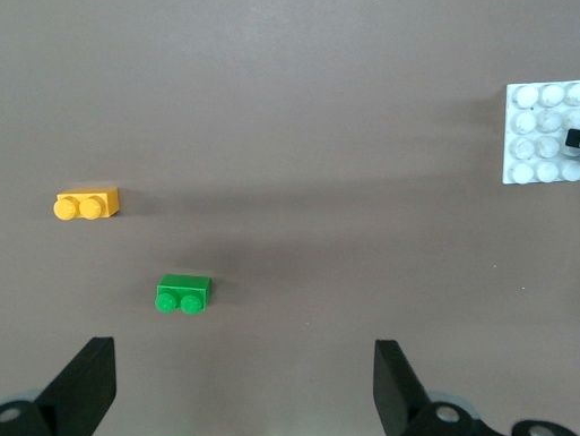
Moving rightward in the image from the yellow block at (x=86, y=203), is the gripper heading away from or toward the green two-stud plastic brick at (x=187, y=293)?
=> Toward
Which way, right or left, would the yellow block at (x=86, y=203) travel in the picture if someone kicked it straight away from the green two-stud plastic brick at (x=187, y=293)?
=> Left
